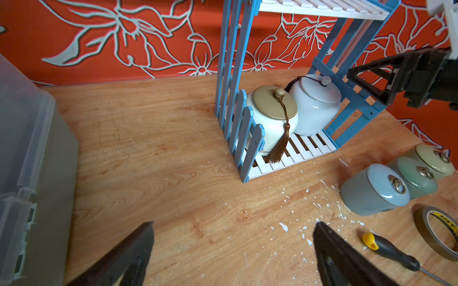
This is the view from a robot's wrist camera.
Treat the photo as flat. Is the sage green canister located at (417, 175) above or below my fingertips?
The sage green canister located at (417, 175) appears above the fingertips in the photo.
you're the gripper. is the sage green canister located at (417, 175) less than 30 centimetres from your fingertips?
Nope
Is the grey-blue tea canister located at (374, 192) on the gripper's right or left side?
Right, as far as I can tell.
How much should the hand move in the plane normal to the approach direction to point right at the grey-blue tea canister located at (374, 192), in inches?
Move the gripper 10.6 inches to the right and 5.3 inches down.
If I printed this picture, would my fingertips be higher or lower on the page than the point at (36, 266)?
The fingertips are higher in the picture.
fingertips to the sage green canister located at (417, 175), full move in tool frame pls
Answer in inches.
Measured from the fingertips in the gripper's own frame, the sage green canister located at (417, 175) lies 15.0 inches to the right, 4.9 inches down and 7.8 inches forward.
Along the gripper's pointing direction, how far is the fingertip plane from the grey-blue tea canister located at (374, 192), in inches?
Something like 6.5 inches.
